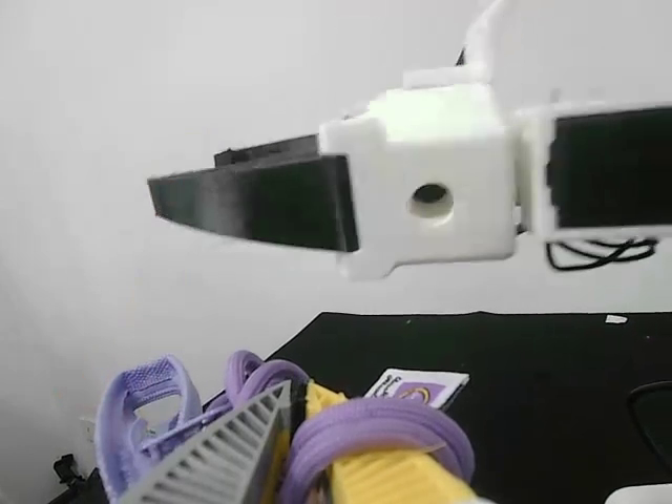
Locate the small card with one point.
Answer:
(414, 386)

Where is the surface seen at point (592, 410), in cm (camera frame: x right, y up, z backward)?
(20.9, -12.7, -37.2)

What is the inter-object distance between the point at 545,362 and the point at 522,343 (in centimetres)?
3.8

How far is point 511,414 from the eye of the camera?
15.32 inches

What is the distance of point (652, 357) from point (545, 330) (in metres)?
0.097

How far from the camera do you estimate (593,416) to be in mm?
366

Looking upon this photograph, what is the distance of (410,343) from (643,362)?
8.38 inches

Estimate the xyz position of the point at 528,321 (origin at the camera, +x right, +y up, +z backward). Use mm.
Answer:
(219, -81, -513)

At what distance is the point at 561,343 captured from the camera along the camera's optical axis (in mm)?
462

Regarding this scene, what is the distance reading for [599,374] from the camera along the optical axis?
1.343ft

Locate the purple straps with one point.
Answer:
(368,431)

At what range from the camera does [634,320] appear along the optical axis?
0.470 m

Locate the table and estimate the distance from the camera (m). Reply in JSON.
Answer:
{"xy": [545, 366], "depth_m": 0.435}

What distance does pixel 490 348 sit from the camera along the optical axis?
483 mm

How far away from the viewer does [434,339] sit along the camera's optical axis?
52.1 cm

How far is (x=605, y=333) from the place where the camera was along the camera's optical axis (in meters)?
0.462
